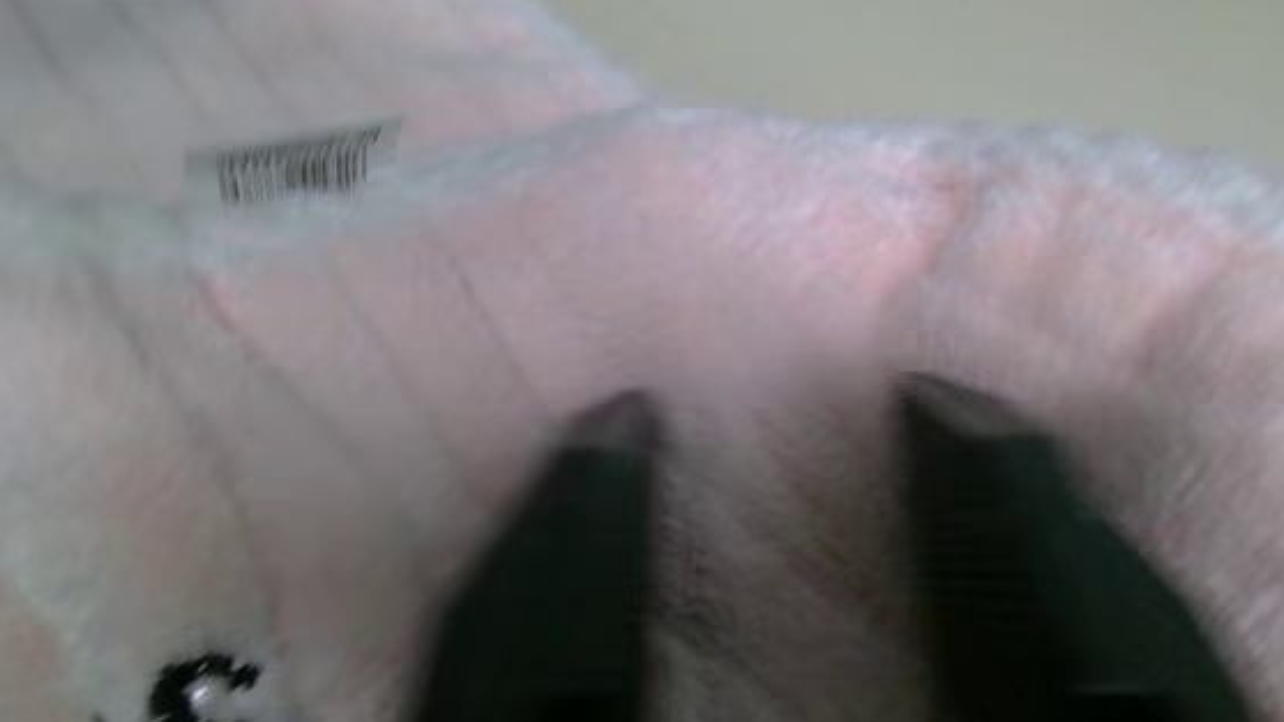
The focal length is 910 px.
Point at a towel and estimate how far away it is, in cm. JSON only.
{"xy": [259, 400], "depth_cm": 9.6}
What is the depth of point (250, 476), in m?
0.091
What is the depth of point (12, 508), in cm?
8.5
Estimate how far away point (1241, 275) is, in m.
0.097
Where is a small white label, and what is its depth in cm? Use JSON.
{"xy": [323, 160], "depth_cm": 12.2}
